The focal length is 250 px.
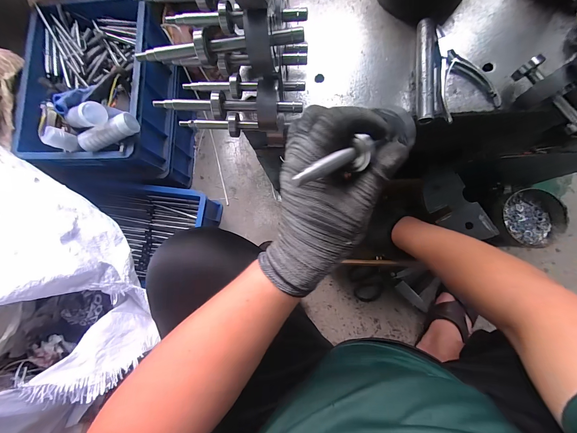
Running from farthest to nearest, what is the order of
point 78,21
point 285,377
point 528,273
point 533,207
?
point 78,21 → point 533,207 → point 285,377 → point 528,273

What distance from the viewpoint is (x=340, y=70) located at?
1.176ft

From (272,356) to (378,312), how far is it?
487 millimetres

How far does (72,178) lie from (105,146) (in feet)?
0.471

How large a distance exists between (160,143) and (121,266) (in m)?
0.351

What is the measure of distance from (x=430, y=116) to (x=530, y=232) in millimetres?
455

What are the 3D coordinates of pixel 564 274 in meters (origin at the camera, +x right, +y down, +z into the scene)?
(0.788, 0.164, 0.721)

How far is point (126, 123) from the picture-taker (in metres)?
0.520

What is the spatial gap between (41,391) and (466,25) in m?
0.823

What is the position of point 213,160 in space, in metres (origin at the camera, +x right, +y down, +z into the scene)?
(-0.251, -0.185, 0.840)

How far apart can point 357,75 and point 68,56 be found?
2.460 feet

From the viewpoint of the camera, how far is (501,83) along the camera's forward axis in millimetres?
334

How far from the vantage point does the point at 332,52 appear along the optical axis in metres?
0.365

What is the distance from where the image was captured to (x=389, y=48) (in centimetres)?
35.7

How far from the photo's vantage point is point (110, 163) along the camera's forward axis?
0.623 meters

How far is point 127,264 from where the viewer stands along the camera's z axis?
518mm

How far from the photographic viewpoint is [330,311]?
2.480ft

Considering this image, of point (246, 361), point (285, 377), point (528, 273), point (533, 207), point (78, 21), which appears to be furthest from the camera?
point (78, 21)

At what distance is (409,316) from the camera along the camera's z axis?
723 mm

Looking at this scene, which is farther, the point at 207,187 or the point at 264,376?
the point at 207,187

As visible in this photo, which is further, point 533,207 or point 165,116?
point 165,116

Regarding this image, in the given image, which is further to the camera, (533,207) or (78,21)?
(78,21)

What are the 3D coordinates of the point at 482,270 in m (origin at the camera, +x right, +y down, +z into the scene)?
(0.243, 0.068, 0.316)
